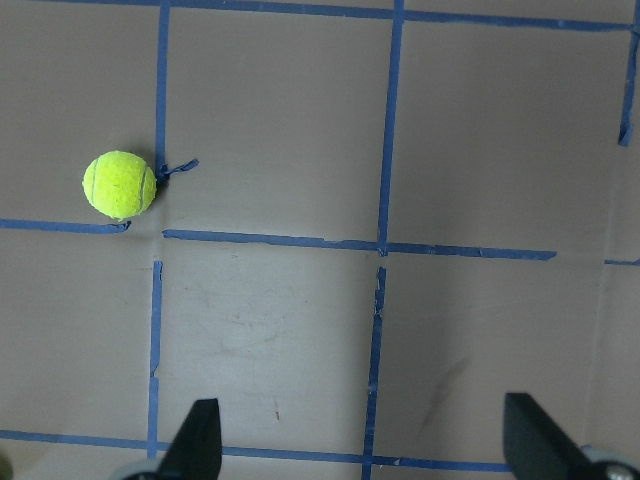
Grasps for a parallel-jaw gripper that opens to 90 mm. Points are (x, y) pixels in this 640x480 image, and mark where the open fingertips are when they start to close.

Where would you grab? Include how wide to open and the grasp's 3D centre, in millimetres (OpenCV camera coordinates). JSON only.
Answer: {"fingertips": [[124, 228], [125, 141]], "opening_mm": 87, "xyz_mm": [-200, -54, 463]}

